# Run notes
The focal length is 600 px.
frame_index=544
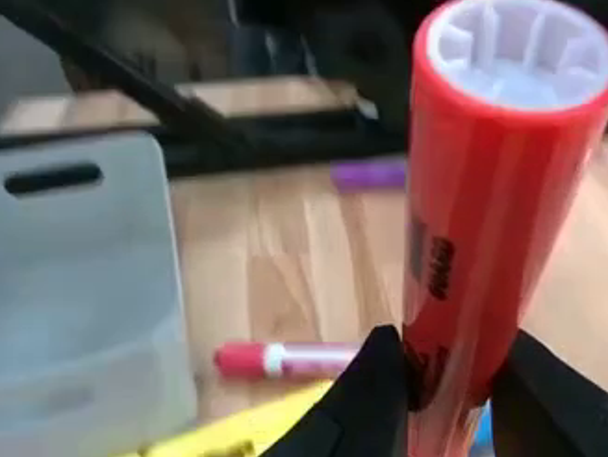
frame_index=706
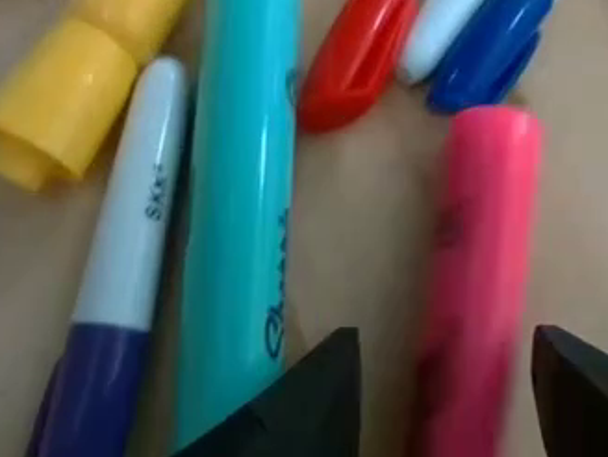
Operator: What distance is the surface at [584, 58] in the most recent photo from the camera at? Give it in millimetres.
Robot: 133 mm.
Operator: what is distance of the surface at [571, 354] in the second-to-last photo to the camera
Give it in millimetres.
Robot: 324 mm.
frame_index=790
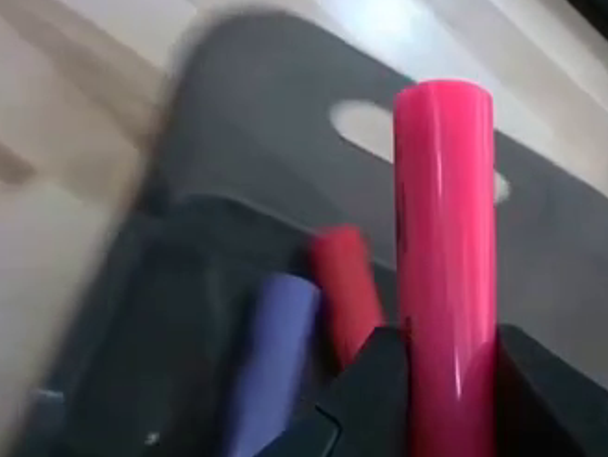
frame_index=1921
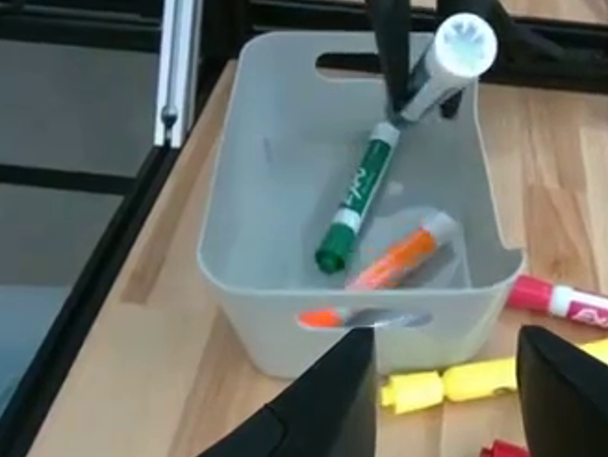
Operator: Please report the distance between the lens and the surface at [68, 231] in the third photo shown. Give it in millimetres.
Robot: 193 mm.
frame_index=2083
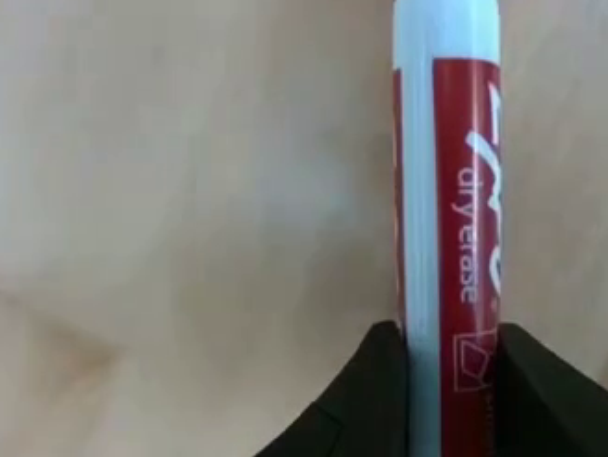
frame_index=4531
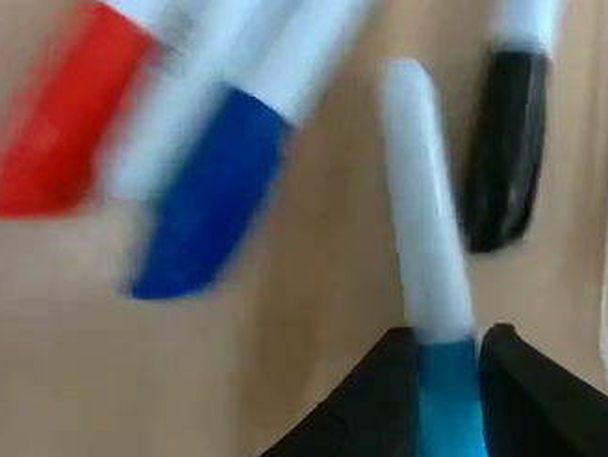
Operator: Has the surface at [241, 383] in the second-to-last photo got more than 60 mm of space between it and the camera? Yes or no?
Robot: Yes.
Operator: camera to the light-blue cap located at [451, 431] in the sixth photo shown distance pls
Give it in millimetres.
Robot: 100 mm.
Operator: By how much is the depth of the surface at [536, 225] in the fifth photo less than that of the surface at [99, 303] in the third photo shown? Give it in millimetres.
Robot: 83 mm.
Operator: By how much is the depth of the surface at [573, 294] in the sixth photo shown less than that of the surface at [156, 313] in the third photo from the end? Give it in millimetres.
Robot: 220 mm.
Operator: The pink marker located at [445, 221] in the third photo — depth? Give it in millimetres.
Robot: 95 mm.
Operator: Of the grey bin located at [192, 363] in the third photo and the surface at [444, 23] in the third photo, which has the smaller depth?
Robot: The grey bin located at [192, 363] in the third photo.
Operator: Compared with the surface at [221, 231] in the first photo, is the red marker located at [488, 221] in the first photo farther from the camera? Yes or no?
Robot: No.
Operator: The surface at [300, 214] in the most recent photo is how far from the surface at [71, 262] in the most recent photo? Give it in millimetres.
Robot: 41 mm.
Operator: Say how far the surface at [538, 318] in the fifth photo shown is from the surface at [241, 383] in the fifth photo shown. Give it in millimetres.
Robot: 57 mm.
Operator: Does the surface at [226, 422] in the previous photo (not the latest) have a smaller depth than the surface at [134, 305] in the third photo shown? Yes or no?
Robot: Yes.
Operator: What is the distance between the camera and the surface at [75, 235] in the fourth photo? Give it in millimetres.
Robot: 1505 mm.
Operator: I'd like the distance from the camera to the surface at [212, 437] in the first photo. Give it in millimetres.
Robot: 293 mm.
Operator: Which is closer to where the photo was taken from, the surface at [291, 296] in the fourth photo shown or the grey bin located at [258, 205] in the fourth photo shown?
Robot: The surface at [291, 296] in the fourth photo shown.
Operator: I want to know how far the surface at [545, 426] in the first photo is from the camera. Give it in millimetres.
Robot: 71 mm.
